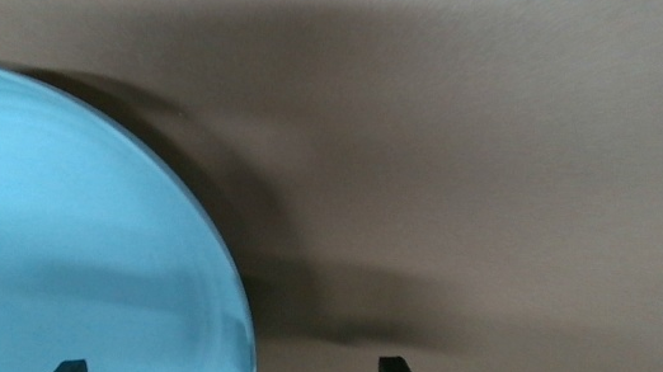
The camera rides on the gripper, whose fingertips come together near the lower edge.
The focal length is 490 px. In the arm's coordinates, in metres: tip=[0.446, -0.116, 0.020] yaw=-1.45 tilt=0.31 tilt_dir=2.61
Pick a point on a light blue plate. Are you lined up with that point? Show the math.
Light blue plate: at (29, 240)
Going straight down, the gripper lands at: (248, 331)
Offset right in the image ≈ -0.091 m
Offset up in the image ≈ 0.025 m
Image right, in the arm's axes = (cos(yaw), sin(yaw)) = (cos(-1.45), sin(-1.45)) = (0.121, -0.993)
Image up, in the arm's axes = (-sin(yaw), cos(yaw)) = (0.993, 0.121)
Move = offset right · image right + offset up · image up = -0.091 · (0.121, -0.993) + 0.025 · (0.993, 0.121) = (0.014, 0.093) m
Target = tip + move = (0.446, -0.116) + (0.014, 0.093) = (0.460, -0.023) m
Distance to move = √(0.014² + 0.093²) = 0.094 m
Lined up (within 0.02 m)? 0.094 ≥ 0.02, so no
